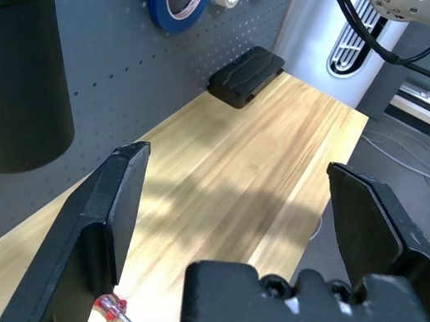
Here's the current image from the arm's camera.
Can I get the width of the black box at 246,75? Give it in metres. Digits only.
0.082

what is distance of the black box at 246,75 to the camera
Give it in metres. Digits only.
0.634

